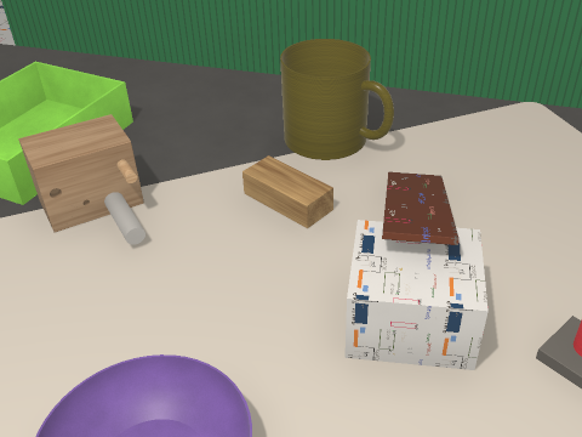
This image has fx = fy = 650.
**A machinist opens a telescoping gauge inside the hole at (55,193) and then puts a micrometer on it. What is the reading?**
1 cm.

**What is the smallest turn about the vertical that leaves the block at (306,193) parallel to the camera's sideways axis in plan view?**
43 degrees.

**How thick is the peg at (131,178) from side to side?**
1 cm.

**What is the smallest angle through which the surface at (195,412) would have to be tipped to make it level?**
30 degrees.

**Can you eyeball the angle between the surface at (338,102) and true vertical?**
0 degrees.

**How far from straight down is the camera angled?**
51 degrees.

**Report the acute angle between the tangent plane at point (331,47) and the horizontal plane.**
90 degrees.

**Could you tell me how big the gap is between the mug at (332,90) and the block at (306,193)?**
5 cm.

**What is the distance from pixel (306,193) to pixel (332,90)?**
11 cm.

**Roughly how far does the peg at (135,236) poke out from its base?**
6 cm.

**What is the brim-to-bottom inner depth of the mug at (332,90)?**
8 cm.

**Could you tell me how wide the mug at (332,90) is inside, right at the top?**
9 cm.

